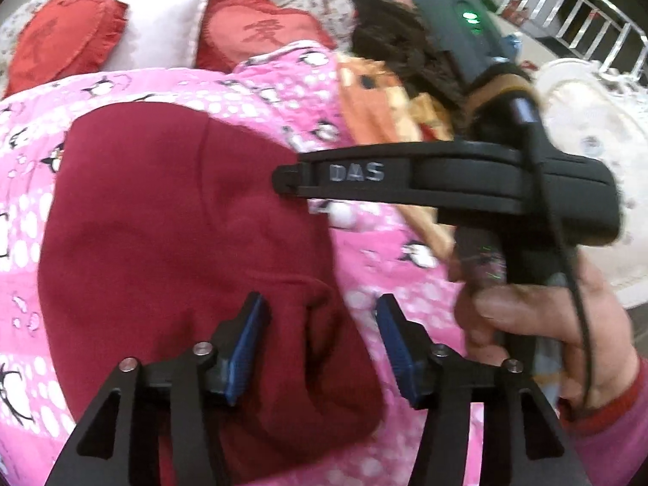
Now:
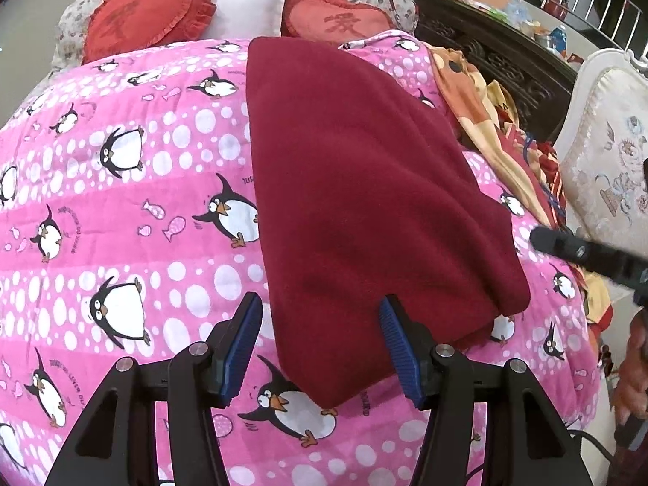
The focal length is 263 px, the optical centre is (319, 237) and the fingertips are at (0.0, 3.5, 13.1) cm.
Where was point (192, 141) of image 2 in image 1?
[38, 231]
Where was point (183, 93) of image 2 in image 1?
[36, 168]
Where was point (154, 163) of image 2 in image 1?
[16, 254]
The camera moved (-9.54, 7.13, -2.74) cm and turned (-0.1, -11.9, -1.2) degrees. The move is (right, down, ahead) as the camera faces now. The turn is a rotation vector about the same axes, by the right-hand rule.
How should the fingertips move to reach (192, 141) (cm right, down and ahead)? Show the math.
In image 1: (38, 231)
Lens distortion: too large to triangulate
Estimated depth: about 19.4 cm
Right of the camera: about -10.7 cm
Down from the camera: about -8.1 cm
Offset = (right, down, depth) - fingertips = (-10.7, -8.1, 19.4) - (0.0, 3.5, 13.1) = (-10.7, -11.6, 6.3) cm
Between the fingers? no
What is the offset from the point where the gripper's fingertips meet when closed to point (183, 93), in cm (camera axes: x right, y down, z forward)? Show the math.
In image 1: (36, 168)
Lens distortion: large, but it has little effect on this depth
Corrected for the turn = (36, 168) rotated by (0.1, 11.9, 1.2) degrees = (135, 175)
Shift in y = 175 - 93 = 82 px
Pixels from centre = 175 - 237 = -62 px
Depth = (focal length * move down - pixels from centre * move ahead) / shift = (263 * 7.13 - (-62) * (-2.74)) / 82 = (1875.19 - 169.88) / 82 = 1705.31 / 82 = 20.8 cm
Right of the camera: about -13.5 cm
Down from the camera: about -14.4 cm
Offset = (right, down, depth) - fingertips = (-13.5, -14.4, 20.8) - (0.0, 3.5, 13.1) = (-13.5, -17.9, 7.7) cm
Between the fingers? no
